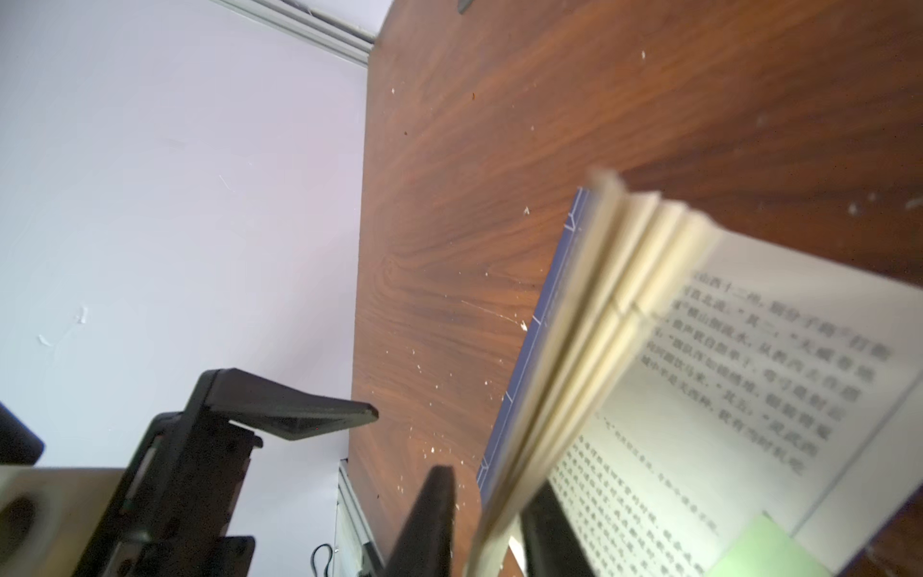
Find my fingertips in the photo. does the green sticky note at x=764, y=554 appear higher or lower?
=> Lower.
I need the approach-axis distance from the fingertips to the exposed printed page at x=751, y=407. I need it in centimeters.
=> 1.6 centimeters.
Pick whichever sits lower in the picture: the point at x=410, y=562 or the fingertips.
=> The point at x=410, y=562.
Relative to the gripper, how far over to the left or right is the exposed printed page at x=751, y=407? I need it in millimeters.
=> Right: 85 millimeters.
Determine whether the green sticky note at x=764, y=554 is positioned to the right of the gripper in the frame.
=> Yes.
